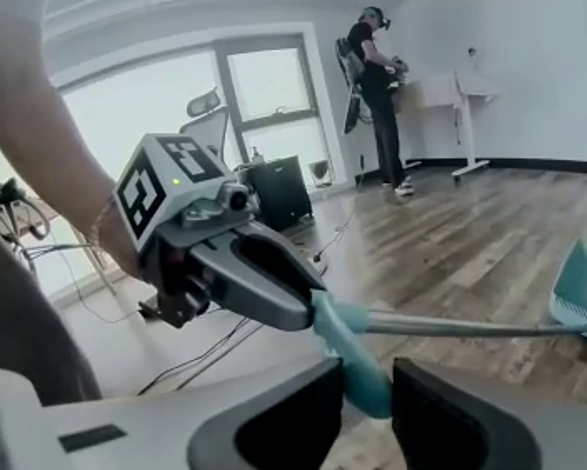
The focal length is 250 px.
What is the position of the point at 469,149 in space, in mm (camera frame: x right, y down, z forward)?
(1537, -813, 1823)

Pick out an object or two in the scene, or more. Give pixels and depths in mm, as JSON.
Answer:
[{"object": "person", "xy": [381, 95], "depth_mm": 1951}]

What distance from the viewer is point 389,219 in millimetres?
1467

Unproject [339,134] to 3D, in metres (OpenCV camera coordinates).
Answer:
(0.456, -1.103, 2.611)

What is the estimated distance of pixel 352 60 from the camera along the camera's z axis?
1.907 metres

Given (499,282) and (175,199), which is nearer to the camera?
(175,199)

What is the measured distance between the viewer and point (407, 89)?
6.252 ft

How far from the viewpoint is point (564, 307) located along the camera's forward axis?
0.365 meters

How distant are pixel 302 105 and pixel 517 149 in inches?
90.32

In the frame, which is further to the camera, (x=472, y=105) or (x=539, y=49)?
(x=472, y=105)

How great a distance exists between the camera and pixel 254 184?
183.0 centimetres

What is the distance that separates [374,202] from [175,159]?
73.79 inches

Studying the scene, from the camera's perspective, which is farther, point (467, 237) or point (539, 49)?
point (539, 49)

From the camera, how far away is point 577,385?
24.1cm

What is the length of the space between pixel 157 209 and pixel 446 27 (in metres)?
2.918

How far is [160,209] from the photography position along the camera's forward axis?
0.183 m

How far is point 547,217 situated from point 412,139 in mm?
2280

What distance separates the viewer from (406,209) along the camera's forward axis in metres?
1.549
